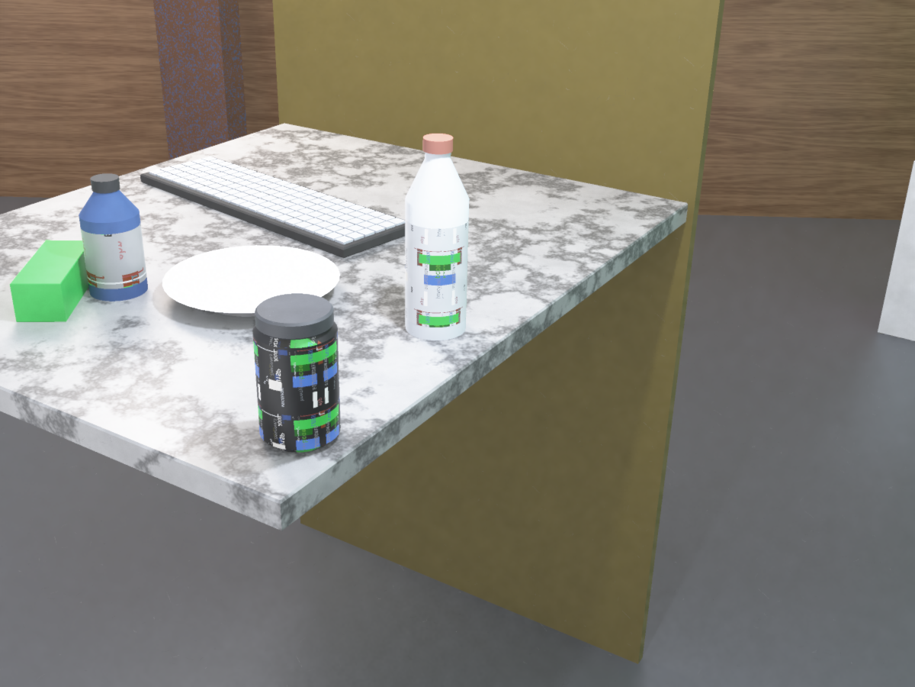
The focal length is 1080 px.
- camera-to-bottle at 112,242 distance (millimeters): 1177
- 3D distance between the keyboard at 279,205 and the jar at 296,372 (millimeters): 616
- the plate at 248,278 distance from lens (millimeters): 1264
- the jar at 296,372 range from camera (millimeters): 890
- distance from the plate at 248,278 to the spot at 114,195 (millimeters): 178
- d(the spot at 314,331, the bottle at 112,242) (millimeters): 405
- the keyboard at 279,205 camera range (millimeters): 1459
